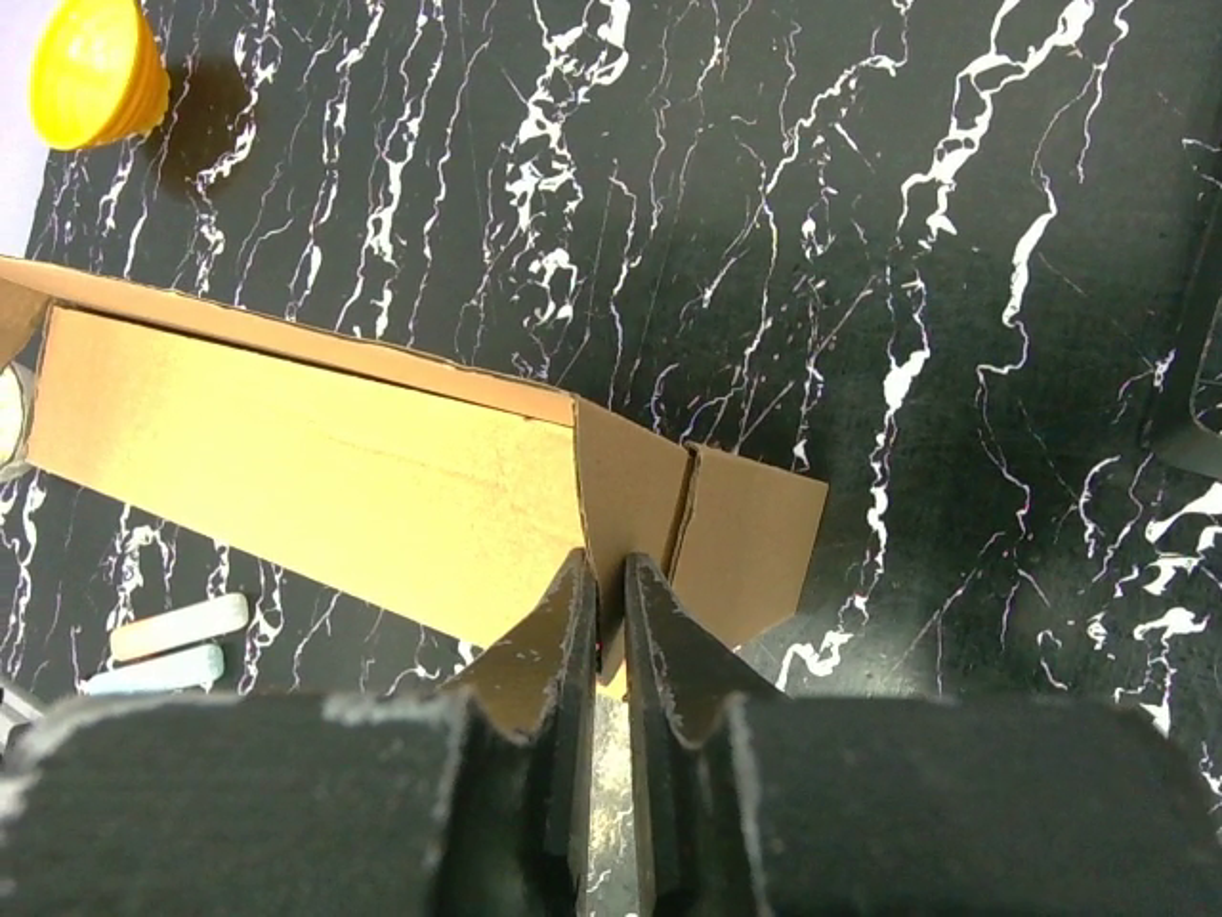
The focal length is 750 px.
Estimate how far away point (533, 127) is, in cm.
41.9
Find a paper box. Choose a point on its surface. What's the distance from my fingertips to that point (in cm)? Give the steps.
Where the fingertips would meet: pixel (609, 564), depth ≈ 14.9 cm
Paper box: pixel (426, 486), depth ≈ 20.3 cm
Forward = object depth - fingertip depth = 20.3 - 14.9 = 5.4 cm
Right of the fingertips ≈ -5.0 cm
Down from the fingertips ≈ -1.4 cm
Distance = sqrt(forward^2 + right^2 + down^2) = sqrt(5.4^2 + (-5.0)^2 + (-1.4)^2) = 7.5 cm
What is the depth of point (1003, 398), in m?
0.306
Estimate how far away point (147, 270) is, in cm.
55.7
